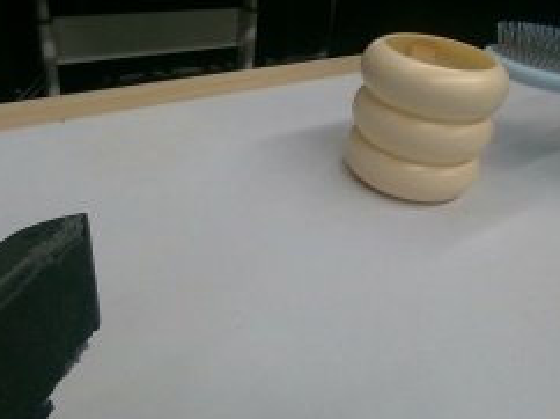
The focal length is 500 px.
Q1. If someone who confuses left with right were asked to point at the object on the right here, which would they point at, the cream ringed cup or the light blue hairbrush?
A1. the cream ringed cup

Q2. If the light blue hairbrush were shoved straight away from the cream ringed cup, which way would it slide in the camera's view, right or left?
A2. right

